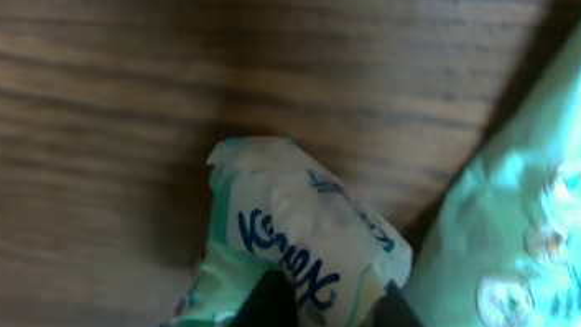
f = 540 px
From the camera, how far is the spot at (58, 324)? 16.0 cm.
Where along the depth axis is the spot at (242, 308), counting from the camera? 8.2 cm.
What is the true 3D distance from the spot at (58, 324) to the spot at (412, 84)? 11.9 cm.
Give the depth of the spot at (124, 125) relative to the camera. 13.5 cm.
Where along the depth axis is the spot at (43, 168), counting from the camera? 14.1 cm.
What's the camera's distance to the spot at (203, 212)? 14.4 cm.
